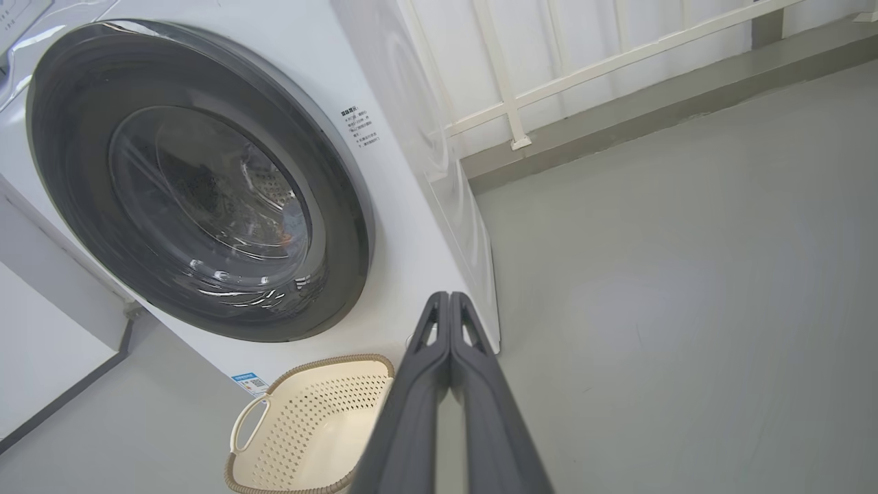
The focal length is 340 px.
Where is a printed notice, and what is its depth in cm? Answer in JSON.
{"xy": [361, 129], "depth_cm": 40.0}
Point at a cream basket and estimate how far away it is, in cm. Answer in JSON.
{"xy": [297, 458], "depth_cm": 61.1}
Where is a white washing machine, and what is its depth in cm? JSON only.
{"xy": [223, 146], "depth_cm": 46.5}
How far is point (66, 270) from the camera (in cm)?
137.8
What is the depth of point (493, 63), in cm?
99.6
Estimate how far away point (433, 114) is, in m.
0.648
